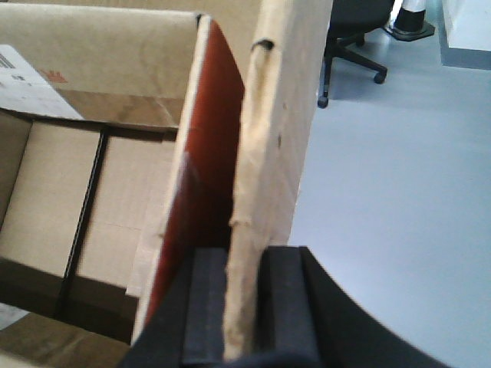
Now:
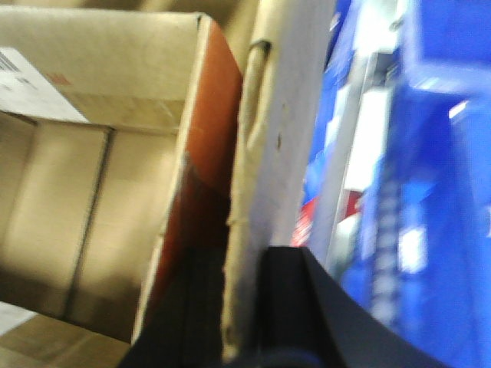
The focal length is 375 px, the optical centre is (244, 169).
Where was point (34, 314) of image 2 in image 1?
[29, 314]
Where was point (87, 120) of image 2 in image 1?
[82, 118]
